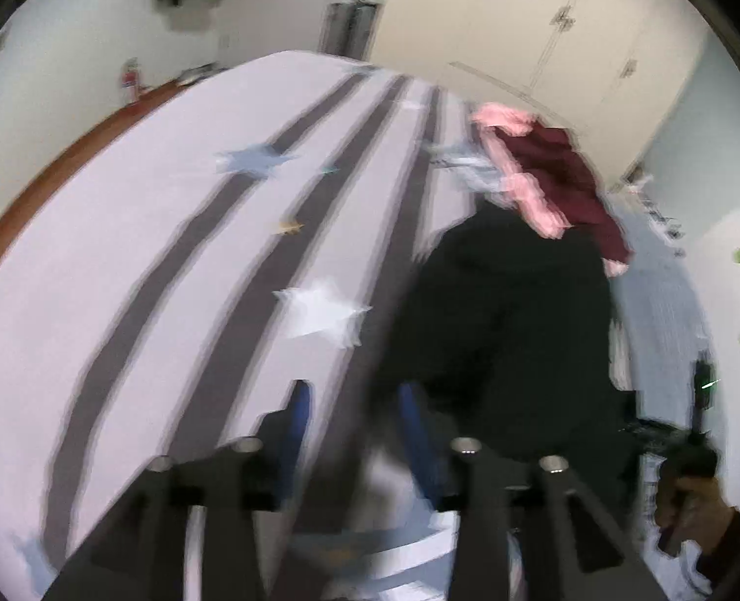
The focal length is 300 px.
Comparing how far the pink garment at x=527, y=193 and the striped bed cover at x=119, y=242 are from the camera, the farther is the pink garment.
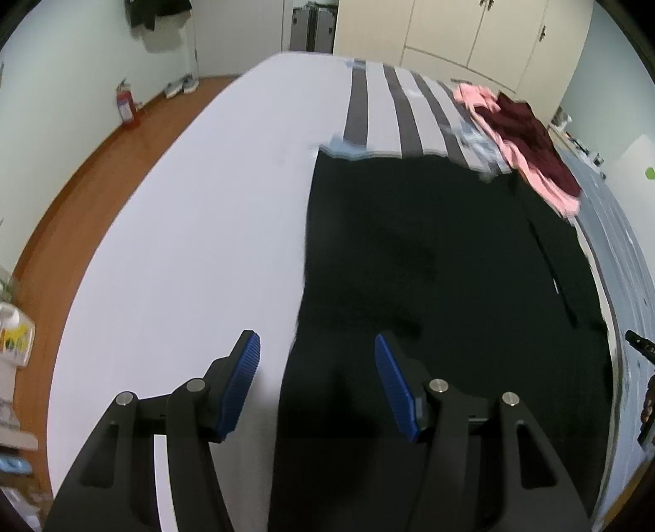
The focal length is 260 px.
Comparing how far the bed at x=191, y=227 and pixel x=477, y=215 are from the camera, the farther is pixel x=477, y=215.
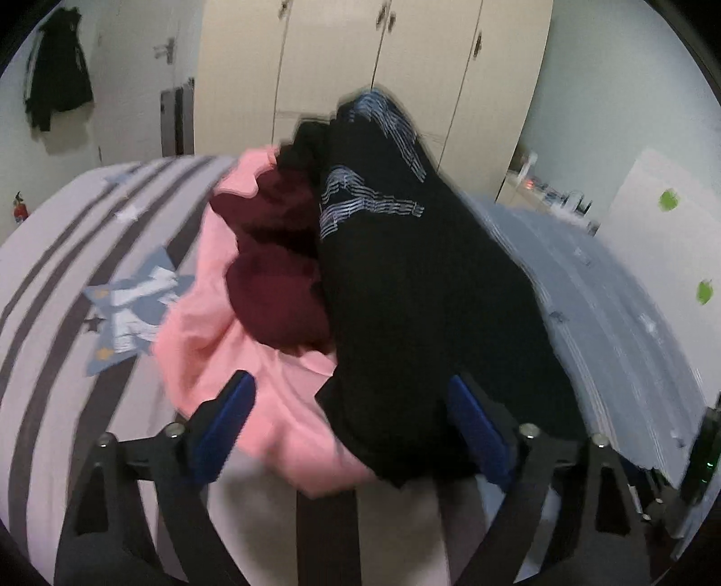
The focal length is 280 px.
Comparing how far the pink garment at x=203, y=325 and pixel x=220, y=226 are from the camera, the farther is pixel x=220, y=226.
